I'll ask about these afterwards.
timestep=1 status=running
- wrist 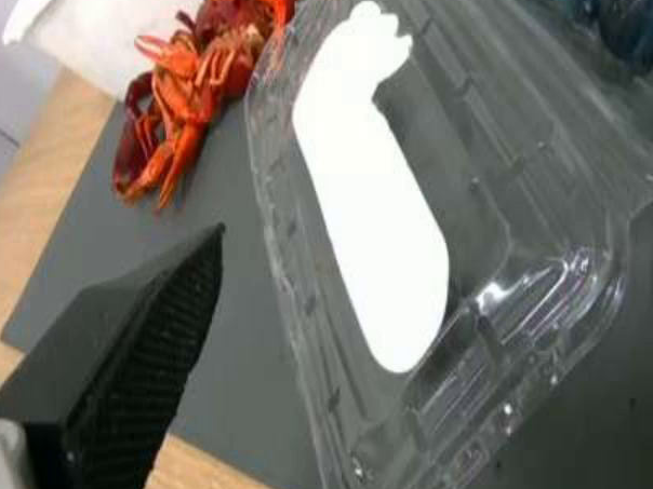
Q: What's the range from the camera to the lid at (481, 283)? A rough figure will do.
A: 0.15 metres
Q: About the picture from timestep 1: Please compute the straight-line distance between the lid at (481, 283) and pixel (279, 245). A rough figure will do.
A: 0.11 metres
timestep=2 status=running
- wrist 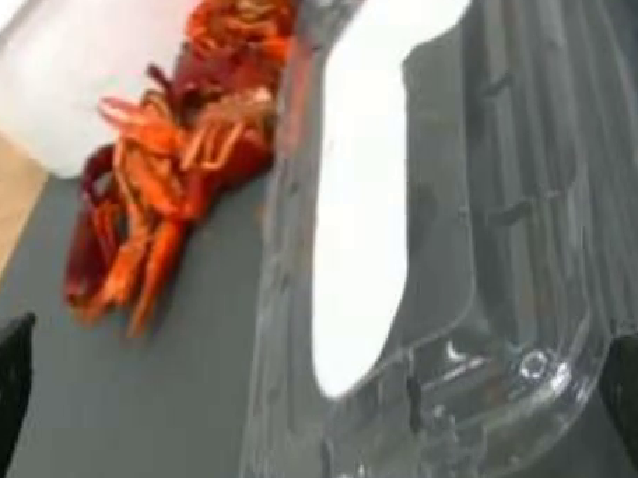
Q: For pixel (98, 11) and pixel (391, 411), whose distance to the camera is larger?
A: Pixel (98, 11)
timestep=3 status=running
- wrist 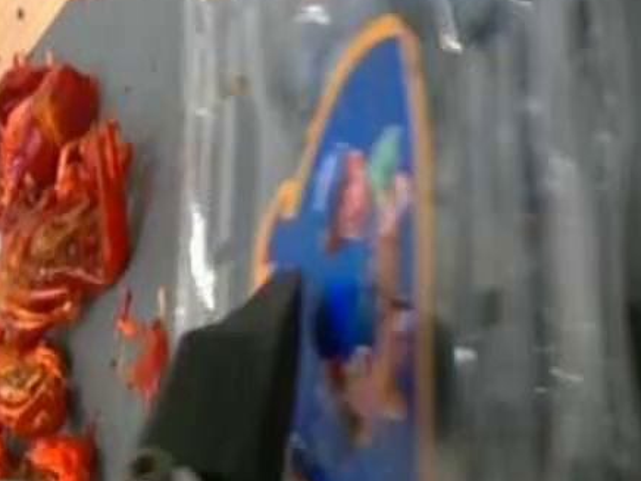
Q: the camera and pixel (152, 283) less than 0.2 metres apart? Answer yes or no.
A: No
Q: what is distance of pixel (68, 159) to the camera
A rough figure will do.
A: 0.31 metres
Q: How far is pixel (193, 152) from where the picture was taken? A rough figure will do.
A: 0.24 metres
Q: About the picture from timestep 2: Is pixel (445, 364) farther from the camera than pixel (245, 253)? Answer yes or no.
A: No
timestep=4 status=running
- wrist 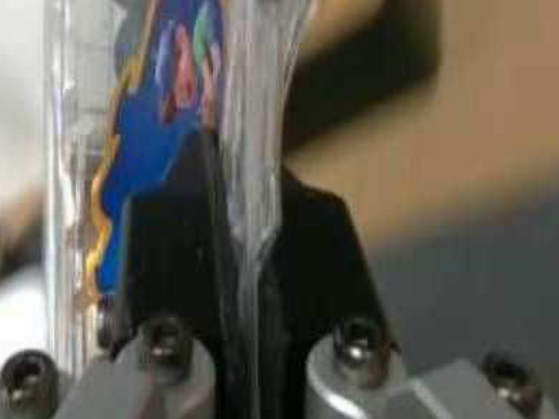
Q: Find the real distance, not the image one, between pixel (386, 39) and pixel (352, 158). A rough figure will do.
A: 0.08 metres
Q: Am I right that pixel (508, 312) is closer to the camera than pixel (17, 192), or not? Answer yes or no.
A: Yes
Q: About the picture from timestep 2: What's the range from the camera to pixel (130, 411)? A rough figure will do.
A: 0.27 metres
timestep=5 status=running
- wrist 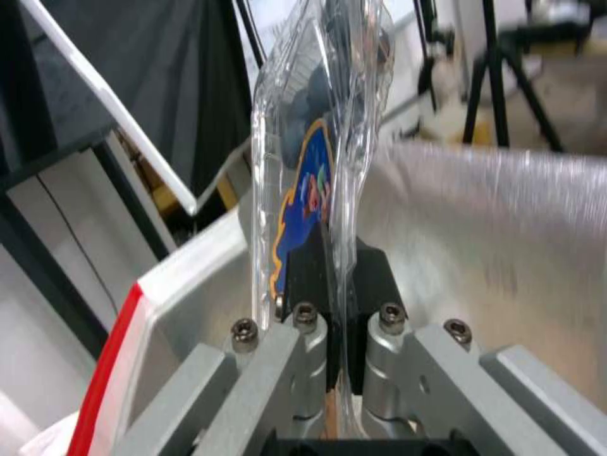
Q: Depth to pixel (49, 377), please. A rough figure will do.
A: 0.73 metres
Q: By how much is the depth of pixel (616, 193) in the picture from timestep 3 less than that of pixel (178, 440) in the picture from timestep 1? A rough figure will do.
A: 0.11 metres
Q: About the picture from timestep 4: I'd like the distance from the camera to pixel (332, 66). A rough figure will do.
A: 0.53 metres
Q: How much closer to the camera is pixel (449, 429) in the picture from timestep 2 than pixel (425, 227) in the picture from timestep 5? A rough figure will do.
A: 0.09 metres
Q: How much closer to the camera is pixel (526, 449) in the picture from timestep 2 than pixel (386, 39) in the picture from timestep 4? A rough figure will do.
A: 0.37 metres
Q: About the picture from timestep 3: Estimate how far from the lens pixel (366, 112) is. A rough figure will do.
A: 0.14 metres
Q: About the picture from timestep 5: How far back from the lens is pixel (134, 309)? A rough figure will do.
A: 0.24 metres
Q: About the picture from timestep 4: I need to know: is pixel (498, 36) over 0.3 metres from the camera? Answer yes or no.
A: Yes
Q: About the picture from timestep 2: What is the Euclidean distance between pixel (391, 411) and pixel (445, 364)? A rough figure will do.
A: 0.02 metres
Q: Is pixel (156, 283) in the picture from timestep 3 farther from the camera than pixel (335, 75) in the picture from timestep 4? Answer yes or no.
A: No
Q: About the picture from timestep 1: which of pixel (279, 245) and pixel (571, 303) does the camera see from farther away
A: Pixel (279, 245)
